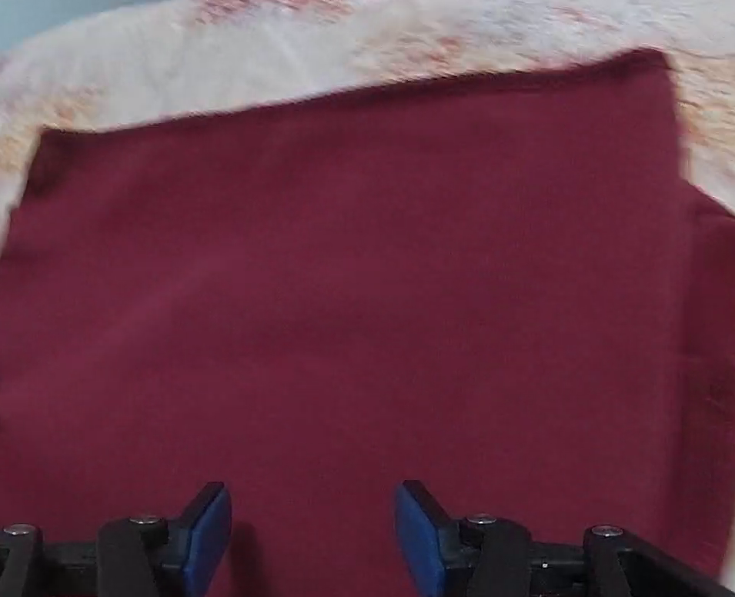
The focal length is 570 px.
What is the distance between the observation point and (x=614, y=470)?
0.492ft

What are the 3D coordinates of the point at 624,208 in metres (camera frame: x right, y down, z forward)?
(0.095, -0.034, 0.194)

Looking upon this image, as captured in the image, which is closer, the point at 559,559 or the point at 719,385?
the point at 559,559

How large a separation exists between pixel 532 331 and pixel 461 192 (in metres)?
0.07

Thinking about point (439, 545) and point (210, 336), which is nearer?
point (439, 545)

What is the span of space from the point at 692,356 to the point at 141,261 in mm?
257

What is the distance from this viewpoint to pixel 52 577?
7.7 centimetres

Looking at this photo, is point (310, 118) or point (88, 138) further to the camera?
point (88, 138)

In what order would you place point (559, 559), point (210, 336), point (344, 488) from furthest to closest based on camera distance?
point (210, 336) > point (344, 488) > point (559, 559)

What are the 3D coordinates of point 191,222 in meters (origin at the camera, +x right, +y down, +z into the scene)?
(-0.092, -0.041, 0.289)

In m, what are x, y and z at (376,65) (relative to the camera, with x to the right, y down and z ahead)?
(0.008, -0.146, 0.337)

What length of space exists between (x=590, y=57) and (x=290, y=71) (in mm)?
191

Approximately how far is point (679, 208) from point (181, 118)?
11.66 inches

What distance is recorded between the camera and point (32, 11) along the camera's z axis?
1405 millimetres

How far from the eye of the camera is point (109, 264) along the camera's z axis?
0.973 feet

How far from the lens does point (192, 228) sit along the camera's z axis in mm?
286

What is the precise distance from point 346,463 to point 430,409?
3.3cm

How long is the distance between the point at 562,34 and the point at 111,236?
0.29 m

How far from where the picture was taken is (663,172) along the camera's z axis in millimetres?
190

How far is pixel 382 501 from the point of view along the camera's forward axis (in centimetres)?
17.1

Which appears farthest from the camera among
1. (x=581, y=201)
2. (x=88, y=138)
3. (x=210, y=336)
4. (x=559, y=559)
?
(x=88, y=138)

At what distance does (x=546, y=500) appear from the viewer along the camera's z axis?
154 millimetres

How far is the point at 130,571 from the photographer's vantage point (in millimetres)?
71
